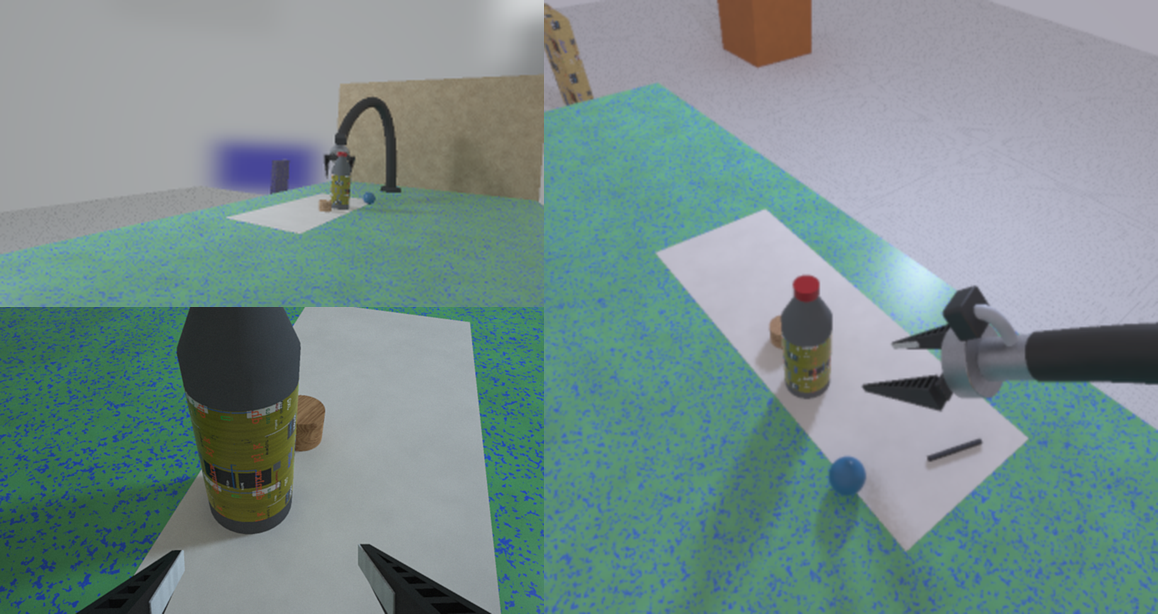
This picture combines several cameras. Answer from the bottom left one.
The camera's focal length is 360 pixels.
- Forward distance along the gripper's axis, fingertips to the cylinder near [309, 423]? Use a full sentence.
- To be level with the cylinder near [309, 423], the gripper must still advance 14.7 cm.
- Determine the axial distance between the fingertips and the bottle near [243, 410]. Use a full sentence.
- The along-axis distance from the fingertips to the bottle near [243, 410] works out to 3.4 cm.
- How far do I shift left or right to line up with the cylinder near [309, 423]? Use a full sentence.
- For the fingers to line up with the cylinder near [309, 423], the hand should shift 3.2 cm right.
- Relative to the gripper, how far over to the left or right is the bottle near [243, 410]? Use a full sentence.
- The left/right displacement of the bottle near [243, 410] relative to the tool tip is 1.3 cm left.
